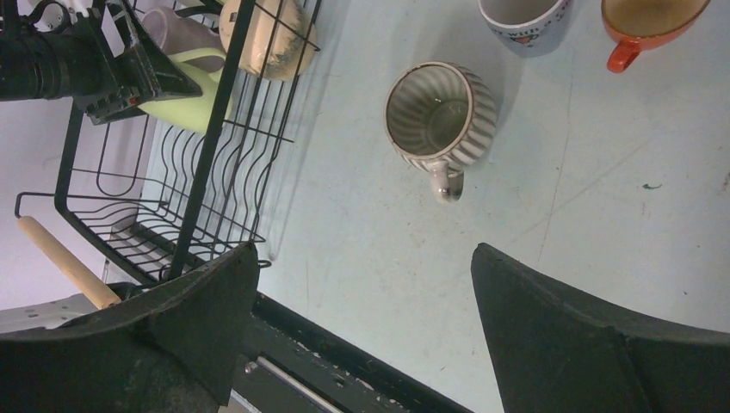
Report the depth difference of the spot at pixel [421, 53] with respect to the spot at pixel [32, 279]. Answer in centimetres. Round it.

-24 cm

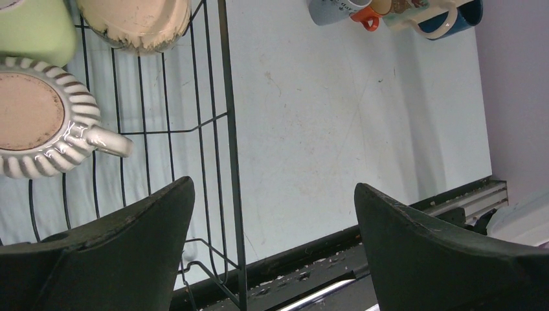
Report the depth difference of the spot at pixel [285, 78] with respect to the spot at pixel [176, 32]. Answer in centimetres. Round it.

16 cm

